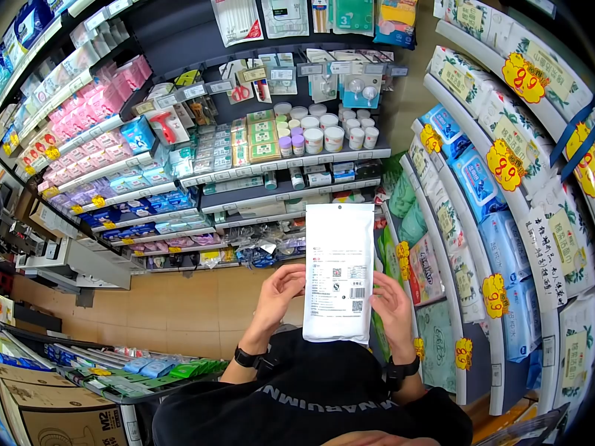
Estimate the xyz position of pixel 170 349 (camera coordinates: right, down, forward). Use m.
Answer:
(-1.001, 1.032, 1.444)

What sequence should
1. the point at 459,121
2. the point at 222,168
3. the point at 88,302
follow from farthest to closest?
the point at 88,302, the point at 222,168, the point at 459,121

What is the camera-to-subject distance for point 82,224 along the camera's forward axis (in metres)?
1.004

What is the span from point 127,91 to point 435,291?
1260 mm

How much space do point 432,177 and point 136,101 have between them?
40.60 inches

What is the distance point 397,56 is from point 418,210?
2.226 feet

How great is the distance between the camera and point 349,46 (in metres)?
0.651

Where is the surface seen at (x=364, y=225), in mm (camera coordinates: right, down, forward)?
(136, 5, 453)

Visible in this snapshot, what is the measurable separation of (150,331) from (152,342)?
0.101m

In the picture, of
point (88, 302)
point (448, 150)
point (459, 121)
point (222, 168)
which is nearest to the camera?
point (459, 121)

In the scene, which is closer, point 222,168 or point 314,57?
point 314,57

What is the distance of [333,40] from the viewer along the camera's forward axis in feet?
2.083

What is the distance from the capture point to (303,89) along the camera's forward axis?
2.586 ft

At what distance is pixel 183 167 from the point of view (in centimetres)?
83.5

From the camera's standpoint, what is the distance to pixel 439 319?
0.632 metres

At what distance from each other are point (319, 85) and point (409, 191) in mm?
534

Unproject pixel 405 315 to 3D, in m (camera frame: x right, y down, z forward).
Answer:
(0.204, 0.171, 0.371)

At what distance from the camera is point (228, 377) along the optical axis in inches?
15.52

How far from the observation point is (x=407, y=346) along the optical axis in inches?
14.01

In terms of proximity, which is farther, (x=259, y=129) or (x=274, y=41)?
(x=259, y=129)

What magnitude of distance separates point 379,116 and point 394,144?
19.7cm

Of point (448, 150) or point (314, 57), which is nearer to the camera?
point (448, 150)

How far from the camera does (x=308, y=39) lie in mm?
625
